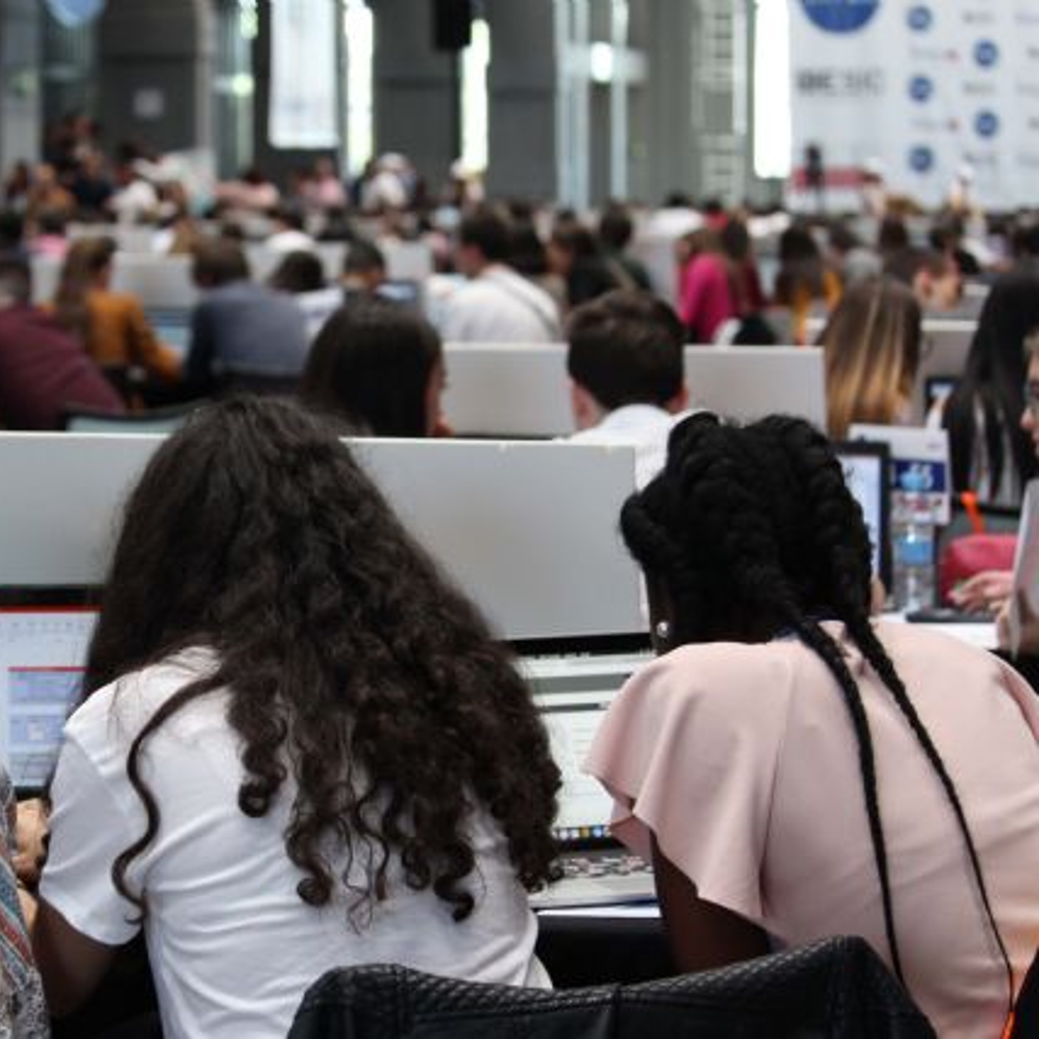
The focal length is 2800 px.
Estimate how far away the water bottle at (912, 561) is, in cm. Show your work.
Edge pixels: (913, 519), (913, 612)
Real size ~ 19.3 cm
Size in pixels = 612 - 519 = 93 px
Depth = focal length * real size / size in pixels = 2800 * 19.3 / 93 = 581.1 cm
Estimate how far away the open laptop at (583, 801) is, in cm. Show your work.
Edge pixels: (585, 654), (593, 911)
Real size ~ 33.4 cm
Size in pixels = sqrt((593 - 585)**2 + (911 - 654)**2) = 257 px
Depth = focal length * real size / size in pixels = 2800 * 33.4 / 257 = 363.9 cm
